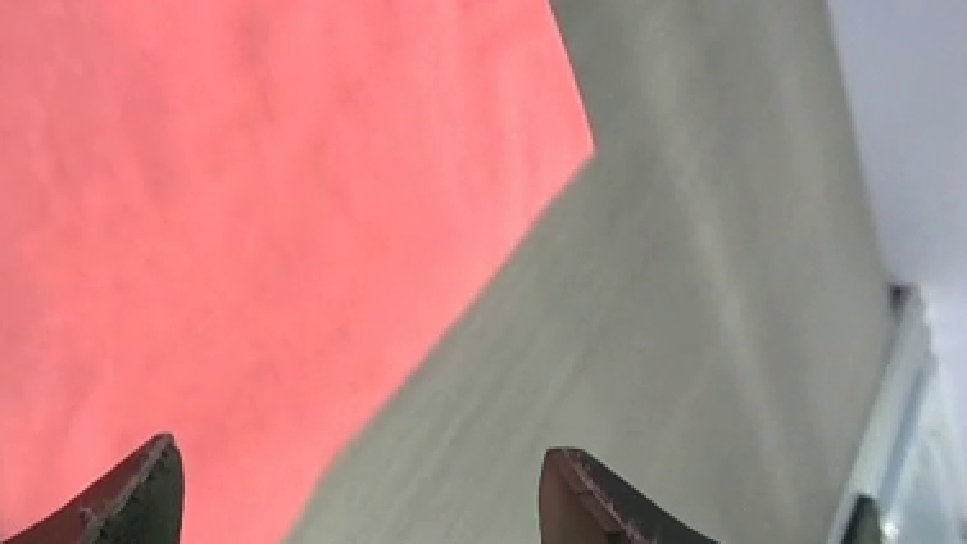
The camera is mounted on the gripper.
Question: How far forward is the cloth at pixel <70, 80>, measured from the fingertips along where the gripper points?
Answer: 3.7 inches

Question: lateral delta fingertips to the cloth at pixel <70, 80>
Answer: 2.5 inches to the left

